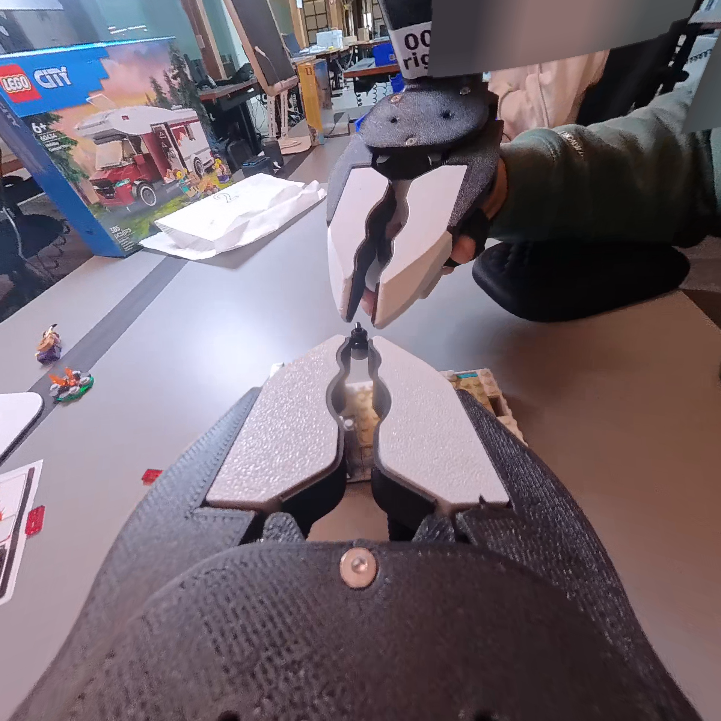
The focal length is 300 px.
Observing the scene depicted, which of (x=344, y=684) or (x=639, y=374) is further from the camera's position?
(x=639, y=374)

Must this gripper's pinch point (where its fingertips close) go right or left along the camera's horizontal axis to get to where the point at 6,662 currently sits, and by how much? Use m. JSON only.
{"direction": "left", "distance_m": 0.179}

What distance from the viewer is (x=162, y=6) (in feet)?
12.170

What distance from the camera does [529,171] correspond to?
0.226 m

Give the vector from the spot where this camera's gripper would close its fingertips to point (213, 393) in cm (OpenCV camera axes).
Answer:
(-12.7, 3.8, 11.7)

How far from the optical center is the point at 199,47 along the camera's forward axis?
382.1cm

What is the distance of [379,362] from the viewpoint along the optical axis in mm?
109

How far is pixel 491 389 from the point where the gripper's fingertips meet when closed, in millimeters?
114

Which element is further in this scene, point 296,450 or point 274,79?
point 274,79

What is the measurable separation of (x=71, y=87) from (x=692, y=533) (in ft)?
2.359

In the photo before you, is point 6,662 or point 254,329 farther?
point 254,329

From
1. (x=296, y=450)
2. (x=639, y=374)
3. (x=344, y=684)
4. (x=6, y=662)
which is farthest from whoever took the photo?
(x=639, y=374)

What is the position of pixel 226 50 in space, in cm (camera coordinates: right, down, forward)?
(-188.5, -435.9, 425.9)

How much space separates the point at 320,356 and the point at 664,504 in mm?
207

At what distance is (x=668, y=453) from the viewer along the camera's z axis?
0.185 m

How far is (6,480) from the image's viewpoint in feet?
0.730

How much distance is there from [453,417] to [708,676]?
0.549ft

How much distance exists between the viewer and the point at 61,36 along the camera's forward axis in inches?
87.02

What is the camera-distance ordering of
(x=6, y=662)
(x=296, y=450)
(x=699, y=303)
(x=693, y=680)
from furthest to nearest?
(x=699, y=303)
(x=6, y=662)
(x=693, y=680)
(x=296, y=450)

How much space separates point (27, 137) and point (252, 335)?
0.384 metres

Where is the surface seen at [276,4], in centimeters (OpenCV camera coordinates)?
(-135.5, -574.4, 488.3)

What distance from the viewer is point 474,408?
89 millimetres

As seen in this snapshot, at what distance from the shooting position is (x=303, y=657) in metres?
0.041

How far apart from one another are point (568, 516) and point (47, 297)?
1.978 feet

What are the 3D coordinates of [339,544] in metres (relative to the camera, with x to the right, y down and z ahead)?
(-0.004, 0.032, 0.053)

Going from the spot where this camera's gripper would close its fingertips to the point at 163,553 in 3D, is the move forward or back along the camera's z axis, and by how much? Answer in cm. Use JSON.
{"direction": "back", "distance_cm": 8.9}
